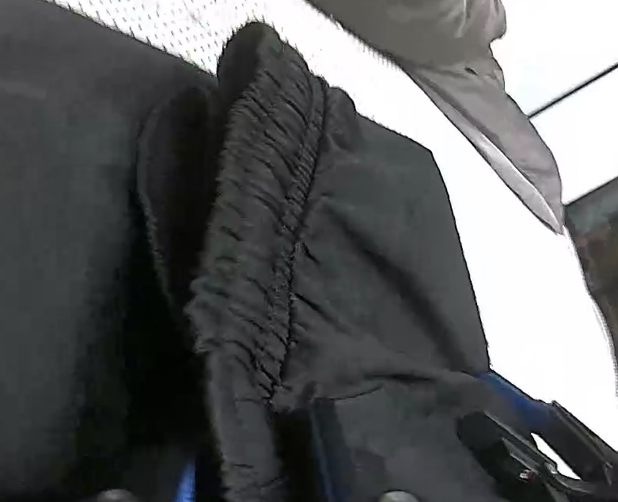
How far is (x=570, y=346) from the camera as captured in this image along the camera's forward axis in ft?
2.31

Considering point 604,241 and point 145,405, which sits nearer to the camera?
point 145,405

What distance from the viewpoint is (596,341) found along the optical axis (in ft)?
2.91

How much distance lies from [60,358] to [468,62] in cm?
76.3

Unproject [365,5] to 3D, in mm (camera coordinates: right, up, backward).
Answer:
(67, 273, -489)

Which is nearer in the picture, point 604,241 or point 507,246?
point 507,246

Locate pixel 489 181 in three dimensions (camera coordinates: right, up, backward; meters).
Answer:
(0.290, 0.113, -0.738)

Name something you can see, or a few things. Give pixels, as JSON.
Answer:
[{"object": "gathered elastic waistband", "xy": [264, 230]}]

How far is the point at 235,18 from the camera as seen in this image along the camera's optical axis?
350 mm

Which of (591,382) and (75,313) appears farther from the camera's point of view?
(591,382)

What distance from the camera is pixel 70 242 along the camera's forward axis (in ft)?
0.47

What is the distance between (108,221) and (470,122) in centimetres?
67.8

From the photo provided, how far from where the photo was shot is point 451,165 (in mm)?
596

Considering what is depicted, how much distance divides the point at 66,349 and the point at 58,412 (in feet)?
0.06

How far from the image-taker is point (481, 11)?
2.000 ft

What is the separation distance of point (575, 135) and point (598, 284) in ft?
2.23

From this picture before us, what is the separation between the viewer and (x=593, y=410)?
0.69 metres

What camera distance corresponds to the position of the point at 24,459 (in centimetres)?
10.4
